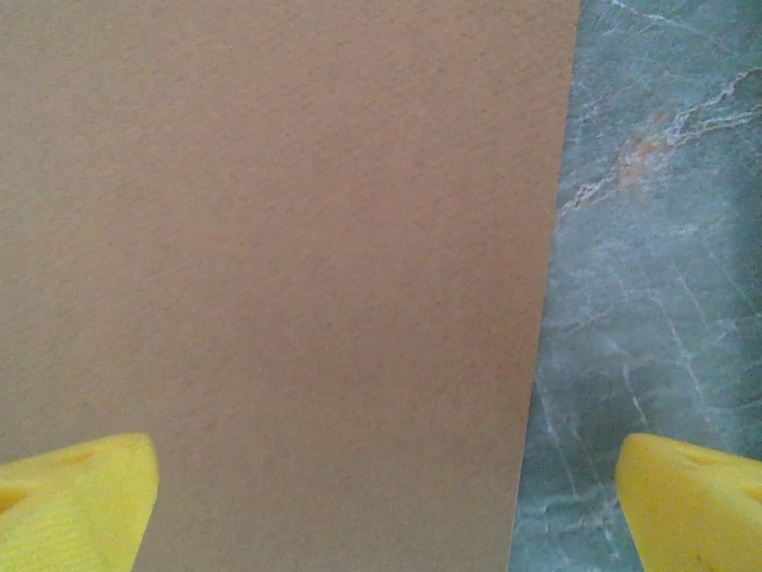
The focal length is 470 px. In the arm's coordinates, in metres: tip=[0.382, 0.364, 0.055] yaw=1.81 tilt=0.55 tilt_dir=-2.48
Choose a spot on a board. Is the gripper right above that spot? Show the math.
Board: pixel (286, 237)
Spot straight below the gripper: (414, 421)
Error right in the picture ≈ -0.036 m
Error up in the picture ≈ 0.049 m
Picture right, in the arm's axes = (cos(yaw), sin(yaw)) = (cos(1.81), sin(1.81)) = (-0.237, 0.972)
Picture up, in the arm's axes = (-sin(yaw), cos(yaw)) = (-0.972, -0.237)
Move = error right × picture right + error up × picture up = -0.036 × (-0.237, 0.972) + 0.049 × (-0.972, -0.237) = (-0.039, -0.047) m
Goal = tip + move = (0.382, 0.364) + (-0.039, -0.047) = (0.343, 0.317) m
Length of the move = √((-0.039)² + (-0.047)²) = 0.061 m
Lined up (within 0.02 m)? 0.061 ≥ 0.02, so no
